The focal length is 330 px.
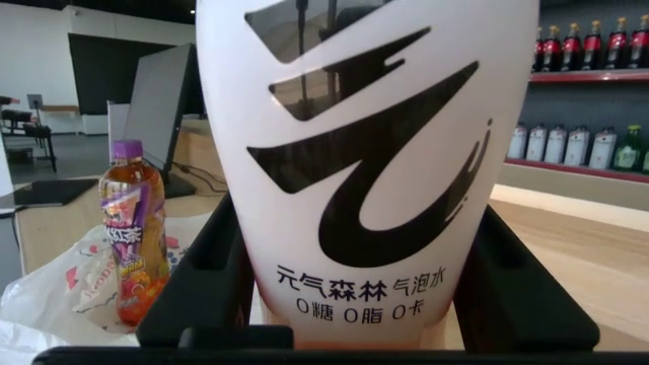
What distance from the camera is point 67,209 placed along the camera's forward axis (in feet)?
2.244

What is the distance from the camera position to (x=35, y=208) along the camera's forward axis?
0.672 m

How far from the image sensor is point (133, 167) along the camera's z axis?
0.346 m

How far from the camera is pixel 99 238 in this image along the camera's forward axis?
14.81 inches

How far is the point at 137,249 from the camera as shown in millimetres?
343

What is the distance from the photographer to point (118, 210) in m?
0.331

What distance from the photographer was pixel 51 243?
0.532 meters

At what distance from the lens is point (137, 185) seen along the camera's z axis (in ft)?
1.098
